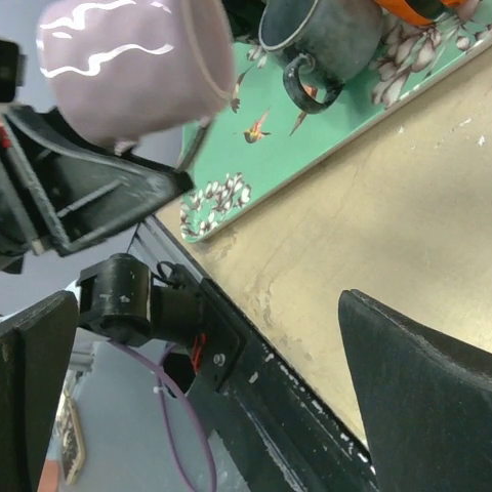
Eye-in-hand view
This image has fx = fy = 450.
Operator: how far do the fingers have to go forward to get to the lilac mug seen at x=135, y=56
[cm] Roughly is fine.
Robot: 13 centimetres.
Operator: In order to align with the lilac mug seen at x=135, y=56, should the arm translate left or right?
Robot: Left.
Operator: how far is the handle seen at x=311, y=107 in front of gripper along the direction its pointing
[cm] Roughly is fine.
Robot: 26 centimetres.
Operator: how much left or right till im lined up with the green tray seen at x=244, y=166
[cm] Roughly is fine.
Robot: Right: 4 centimetres.
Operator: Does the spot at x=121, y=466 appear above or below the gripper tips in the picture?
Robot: Below.
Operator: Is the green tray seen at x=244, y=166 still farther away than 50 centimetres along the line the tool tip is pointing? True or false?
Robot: False.
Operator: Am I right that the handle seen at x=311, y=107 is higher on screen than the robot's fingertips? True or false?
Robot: True.
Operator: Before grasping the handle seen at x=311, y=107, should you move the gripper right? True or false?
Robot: True.
